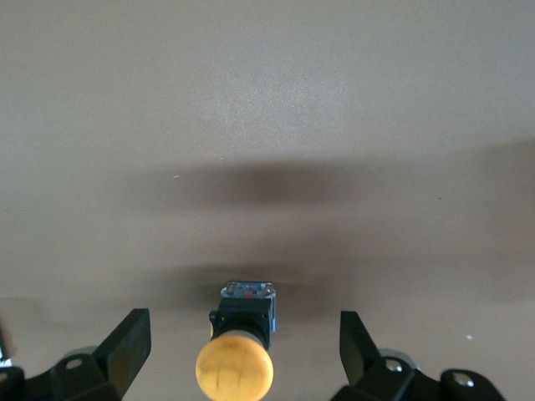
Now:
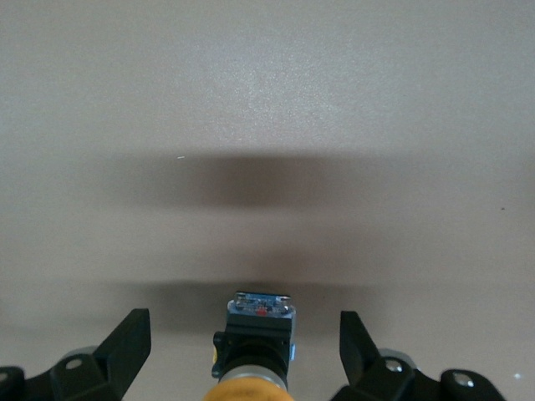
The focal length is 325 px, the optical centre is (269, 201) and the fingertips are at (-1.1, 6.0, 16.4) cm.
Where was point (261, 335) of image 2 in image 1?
[247, 311]
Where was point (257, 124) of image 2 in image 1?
[249, 138]
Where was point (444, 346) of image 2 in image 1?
[406, 315]
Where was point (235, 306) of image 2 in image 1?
[227, 292]
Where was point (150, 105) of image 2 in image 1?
[157, 127]
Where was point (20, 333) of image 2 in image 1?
[58, 328]
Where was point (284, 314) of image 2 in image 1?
[266, 295]
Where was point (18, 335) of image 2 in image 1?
[57, 329]
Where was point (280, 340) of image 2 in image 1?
[261, 314]
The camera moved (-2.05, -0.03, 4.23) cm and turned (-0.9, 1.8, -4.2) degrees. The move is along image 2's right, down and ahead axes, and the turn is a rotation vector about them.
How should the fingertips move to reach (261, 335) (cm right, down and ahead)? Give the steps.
Match in image 1: (247, 311)
Lens distortion: small
Without the rotation = (247, 311) rotated by (0.9, -1.8, 4.2) degrees = (229, 303)
Shift in x = 229 - 261 = -32 px
Pixels from centre = 229 - 269 = -40 px
Depth = (focal length * move right - pixels from centre * move ahead) / shift = (325 * (-2.05) - (-40) * 4.23) / (-32) = (-666.25 - (-169.2)) / (-32) = -497.05 / (-32) = 15.5 cm
Right of the camera = (x - centre x) * depth / focal length = (261 - 269) * 15.5 / 325 = -0.4 cm
Down from the camera = (y - centre y) * depth / focal length = (335 - 201) * 15.5 / 325 = 6.4 cm
From the fingertips = (right, down, depth) - fingertips = (-0.4, 6.4, 15.5) - (-1.1, 6.0, 16.4) = (0.7, 0.4, -0.9) cm
Between the fingers? yes
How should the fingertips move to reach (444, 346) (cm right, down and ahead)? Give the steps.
Match in image 1: (406, 315)
Lens distortion: small
Without the rotation = (406, 315) rotated by (0.9, -1.8, 4.2) degrees = (385, 317)
Shift in x = 385 - 444 = -59 px
Pixels from centre = 385 - 269 = 116 px
Depth = (focal length * move right - pixels from centre * move ahead) / shift = (325 * (-2.05) - 116 * 4.23) / (-59) = (-666.25 - 490.68) / (-59) = -1156.93 / (-59) = 19.6 cm
Right of the camera = (x - centre x) * depth / focal length = (444 - 269) * 19.6 / 325 = 10.6 cm
Down from the camera = (y - centre y) * depth / focal length = (346 - 201) * 19.6 / 325 = 8.7 cm
From the fingertips = (right, down, depth) - fingertips = (10.6, 8.7, 19.6) - (-1.1, 6.0, 16.4) = (11.7, 2.7, 3.2) cm
Between the fingers? no
